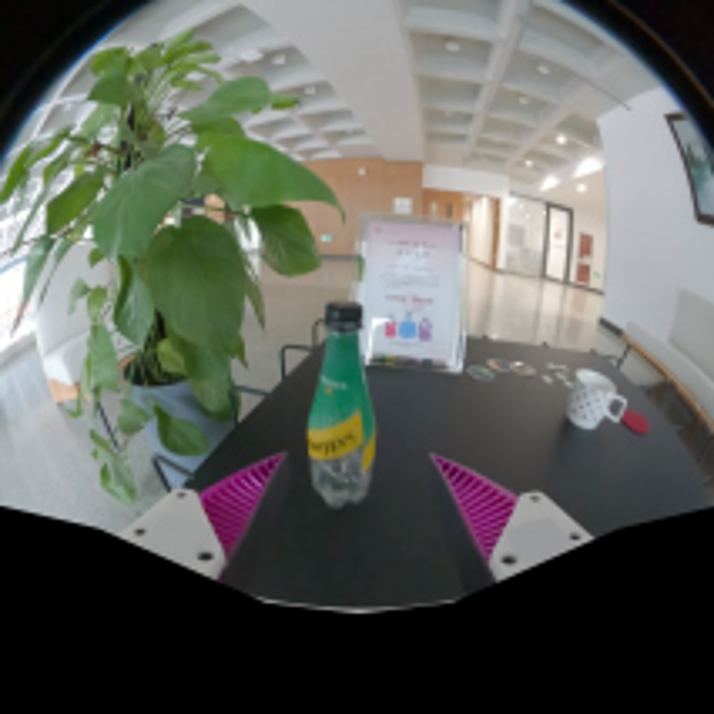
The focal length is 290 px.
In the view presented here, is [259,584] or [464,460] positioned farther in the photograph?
[464,460]

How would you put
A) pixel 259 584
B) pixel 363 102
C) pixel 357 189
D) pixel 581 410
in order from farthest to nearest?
pixel 357 189, pixel 363 102, pixel 581 410, pixel 259 584

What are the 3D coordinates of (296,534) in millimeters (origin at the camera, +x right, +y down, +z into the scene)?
(-59, 174, 243)

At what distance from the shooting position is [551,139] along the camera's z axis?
3201 mm

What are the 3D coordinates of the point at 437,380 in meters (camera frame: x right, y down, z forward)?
(0.160, 0.047, 0.568)

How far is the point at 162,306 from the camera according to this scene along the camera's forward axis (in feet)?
1.134

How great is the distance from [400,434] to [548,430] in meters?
0.254

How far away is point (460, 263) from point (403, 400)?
32.1 cm

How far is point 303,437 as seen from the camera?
0.395 meters

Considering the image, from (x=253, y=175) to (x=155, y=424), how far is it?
480 mm

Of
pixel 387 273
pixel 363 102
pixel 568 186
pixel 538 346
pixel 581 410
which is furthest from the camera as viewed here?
pixel 568 186

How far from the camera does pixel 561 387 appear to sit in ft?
1.766

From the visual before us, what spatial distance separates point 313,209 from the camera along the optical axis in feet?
23.877

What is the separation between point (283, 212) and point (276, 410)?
47.1 cm

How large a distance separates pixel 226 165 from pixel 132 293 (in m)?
0.252

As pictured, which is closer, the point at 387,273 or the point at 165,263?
the point at 165,263

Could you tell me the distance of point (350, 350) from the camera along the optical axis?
22.7 centimetres

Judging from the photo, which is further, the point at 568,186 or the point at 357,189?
the point at 357,189

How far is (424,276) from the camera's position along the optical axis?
1.947 feet

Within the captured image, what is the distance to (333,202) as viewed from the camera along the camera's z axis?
360 mm

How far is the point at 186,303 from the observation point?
1.242 ft

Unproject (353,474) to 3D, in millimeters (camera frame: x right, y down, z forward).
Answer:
(-3, 108, 256)

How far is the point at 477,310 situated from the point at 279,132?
5214mm
